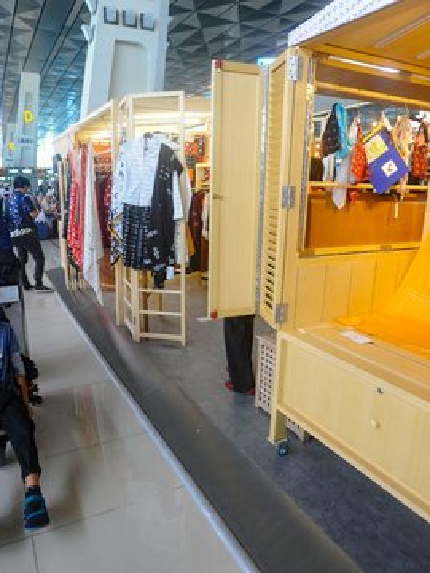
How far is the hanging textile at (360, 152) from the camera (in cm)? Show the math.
Opposite edges: (358, 121), (358, 182)
Actual span: about 36.2 cm
Span in the image = 182 - 121 = 61 px
Focal length: about 410 px
Distance = focal length * actual span / span in the image = 410 * 36.2 / 61 = 243.3 cm
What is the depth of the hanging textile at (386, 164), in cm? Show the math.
Opposite edges: (368, 133), (395, 184)
Actual span: about 33.8 cm
Span in the image = sqrt((395 - 368)^2 + (184 - 133)^2) = 58 px
Distance = focal length * actual span / span in the image = 410 * 33.8 / 58 = 238.9 cm
